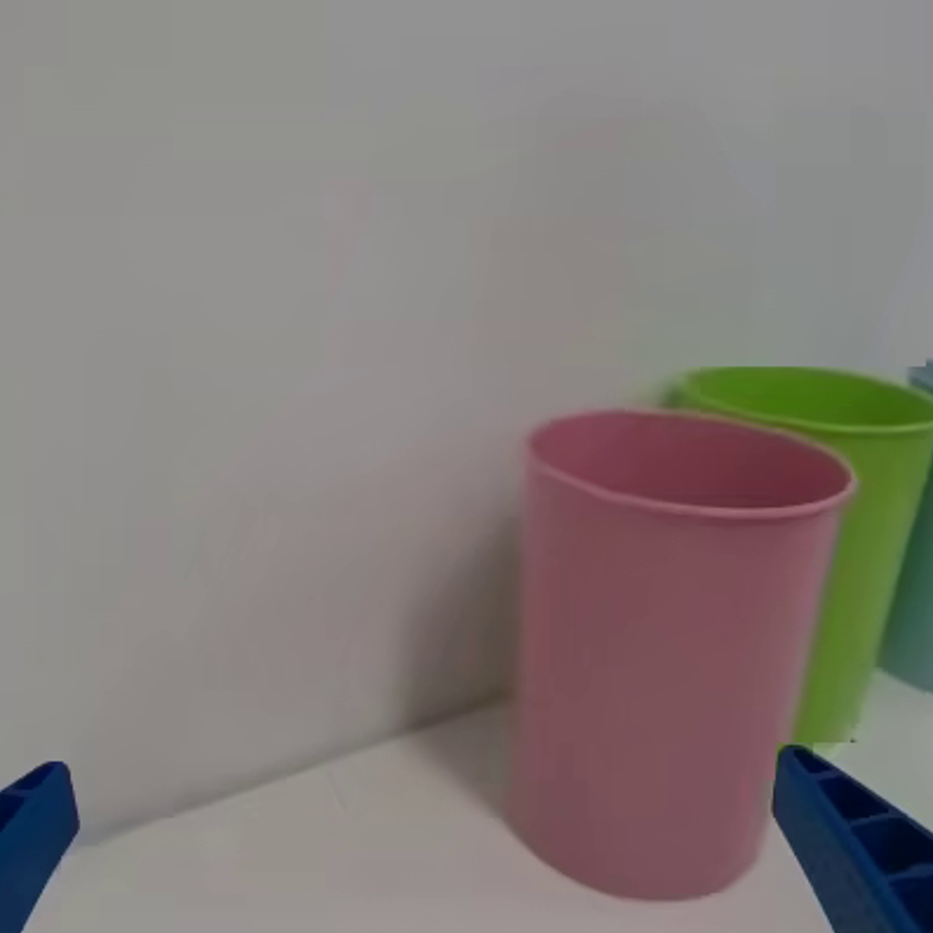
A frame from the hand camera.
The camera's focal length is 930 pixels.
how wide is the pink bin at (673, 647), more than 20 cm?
No.

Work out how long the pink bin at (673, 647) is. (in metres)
About 0.27 m.

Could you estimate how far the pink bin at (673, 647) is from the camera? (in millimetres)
About 424 mm.

